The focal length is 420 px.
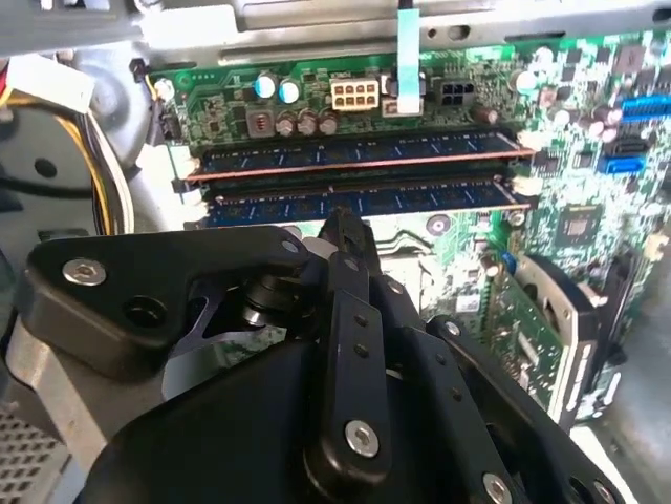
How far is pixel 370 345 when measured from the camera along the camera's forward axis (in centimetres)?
8.4

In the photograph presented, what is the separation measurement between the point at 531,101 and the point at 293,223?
0.12m

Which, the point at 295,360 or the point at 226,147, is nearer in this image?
the point at 295,360

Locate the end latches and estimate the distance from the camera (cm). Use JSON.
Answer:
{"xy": [524, 186], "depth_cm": 18.1}

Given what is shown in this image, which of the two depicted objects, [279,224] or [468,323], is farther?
[468,323]

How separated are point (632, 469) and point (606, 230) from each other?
16.1cm

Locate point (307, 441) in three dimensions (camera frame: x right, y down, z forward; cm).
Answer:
(-0.4, 2.9, 6.4)

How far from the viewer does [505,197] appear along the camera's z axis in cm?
17.4

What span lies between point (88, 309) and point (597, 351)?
0.28 m

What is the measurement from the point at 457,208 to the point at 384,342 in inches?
3.41

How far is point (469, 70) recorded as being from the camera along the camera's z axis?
17.3cm

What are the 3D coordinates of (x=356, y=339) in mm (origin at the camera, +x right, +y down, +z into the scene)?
(5, 18, 84)

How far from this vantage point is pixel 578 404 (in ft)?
0.58

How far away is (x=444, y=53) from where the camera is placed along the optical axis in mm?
170

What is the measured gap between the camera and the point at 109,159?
0.630 feet

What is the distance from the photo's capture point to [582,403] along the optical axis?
0.28m

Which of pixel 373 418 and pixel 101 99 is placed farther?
pixel 101 99

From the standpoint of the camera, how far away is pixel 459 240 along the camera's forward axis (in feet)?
0.71
